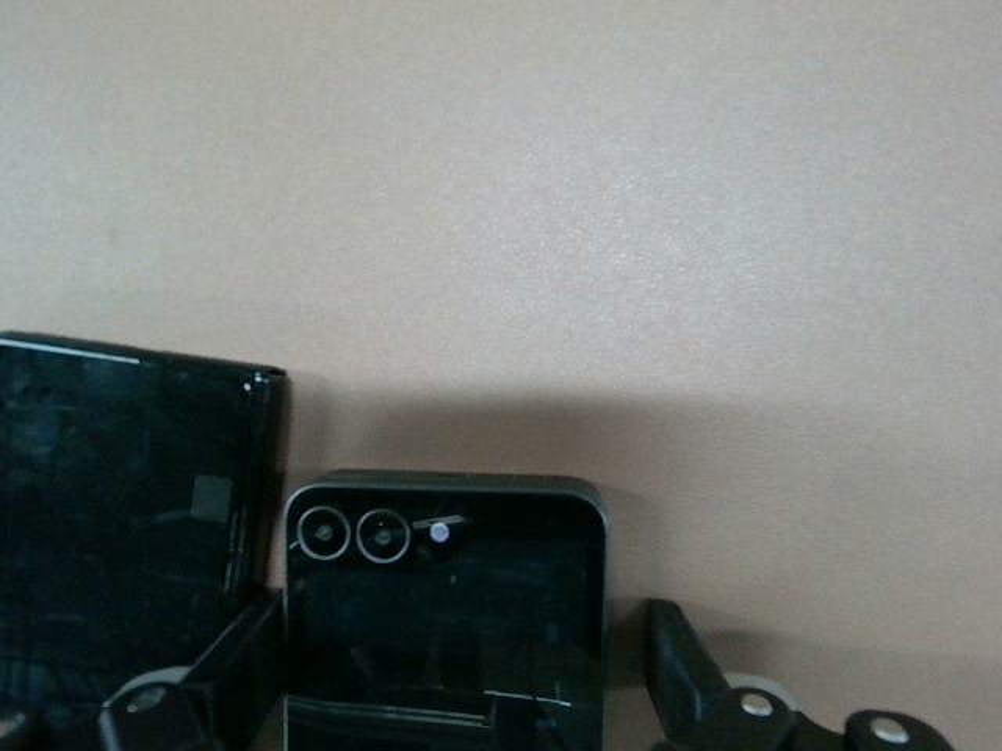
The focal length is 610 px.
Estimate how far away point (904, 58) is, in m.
0.129
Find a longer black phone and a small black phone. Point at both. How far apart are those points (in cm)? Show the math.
Longer black phone: at (127, 518), depth ~ 13.9 cm
Small black phone: at (446, 618), depth ~ 12.8 cm
Offset across the image ~ 7.7 cm
Depth offset = 13.9 - 12.8 = 1.1 cm
Total distance = sqrt(offset across the image**2 + depth offset**2) = sqrt(7.7**2 + 1.1**2) = 7.8 cm
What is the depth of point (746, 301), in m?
0.135
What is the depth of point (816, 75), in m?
0.131
